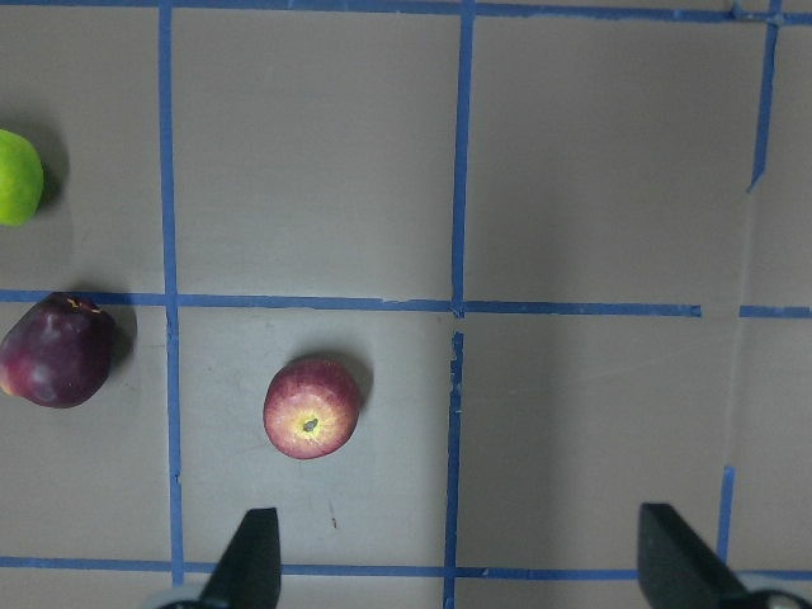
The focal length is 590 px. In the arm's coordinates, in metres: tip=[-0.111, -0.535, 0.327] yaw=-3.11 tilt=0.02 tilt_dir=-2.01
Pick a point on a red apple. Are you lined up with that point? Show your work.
Red apple: pixel (311, 411)
Where the gripper would land: (423, 337)
Offset right in the image ≈ -0.086 m
Offset up in the image ≈ -0.044 m
Image right, in the arm's axes = (cos(yaw), sin(yaw)) = (cos(-3.11), sin(-3.11)) = (-1.000, -0.032)
Image up, in the arm's axes = (-sin(yaw), cos(yaw)) = (0.032, -1.000)
Move = offset right · image right + offset up · image up = -0.086 · (-1.000, -0.032) + (-0.044) · (0.032, -1.000) = (0.085, 0.047) m
Target = tip + move = (-0.111, -0.535) + (0.085, 0.047) = (-0.026, -0.488) m
Distance to move = √(0.085² + 0.047²) = 0.097 m
Lined up (within 0.02 m)? 0.097 ≥ 0.02, so no
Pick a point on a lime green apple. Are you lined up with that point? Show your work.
Lime green apple: pixel (20, 165)
Where the gripper would land: (423, 337)
Offset right in the image ≈ -0.294 m
Offset up in the image ≈ 0.143 m
Image right, in the arm's axes = (cos(yaw), sin(yaw)) = (cos(-3.11), sin(-3.11)) = (-1.000, -0.032)
Image up, in the arm's axes = (-sin(yaw), cos(yaw)) = (0.032, -1.000)
Move = offset right · image right + offset up · image up = -0.294 · (-1.000, -0.032) + 0.143 · (0.032, -1.000) = (0.299, -0.134) m
Target = tip + move = (-0.111, -0.535) + (0.299, -0.134) = (0.188, -0.669) m
Distance to move = √(0.299² + (-0.134)²) = 0.328 m
Lined up (within 0.02 m)? 0.328 ≥ 0.02, so no
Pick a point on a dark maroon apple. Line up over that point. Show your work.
Dark maroon apple: pixel (57, 349)
Where the gripper would land: (423, 337)
Offset right in the image ≈ -0.268 m
Offset up in the image ≈ 0.008 m (measured parallel to the ground, though from here the point appears below the landing spot)
Image right, in the arm's axes = (cos(yaw), sin(yaw)) = (cos(-3.11), sin(-3.11)) = (-1.000, -0.032)
Image up, in the arm's axes = (-sin(yaw), cos(yaw)) = (0.032, -1.000)
Move = offset right · image right + offset up · image up = -0.268 · (-1.000, -0.032) + 0.008 · (0.032, -1.000) = (0.268, 0.001) m
Target = tip + move = (-0.111, -0.535) + (0.268, 0.001) = (0.157, -0.534) m
Distance to move = √(0.268² + 0.001²) = 0.268 m
Lined up before the move (within 0.02 m)? 0.268 ≥ 0.02, so no
